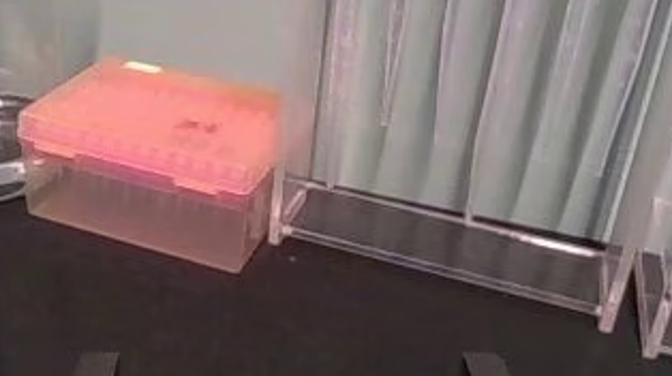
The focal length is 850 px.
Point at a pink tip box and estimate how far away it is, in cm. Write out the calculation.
Location: (144, 154)
Edge pixels: (19, 130), (270, 185)
Size in pixels = √((270 - 19)² + (185 - 130)²) = 257 px
Physical size ≈ 11.8 cm
Distance = focal length × physical size / size in pixels = 850 × 11.8 / 257 = 39.0 cm
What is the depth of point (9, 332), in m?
0.329
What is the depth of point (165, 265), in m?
0.374
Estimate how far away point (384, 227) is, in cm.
41.0
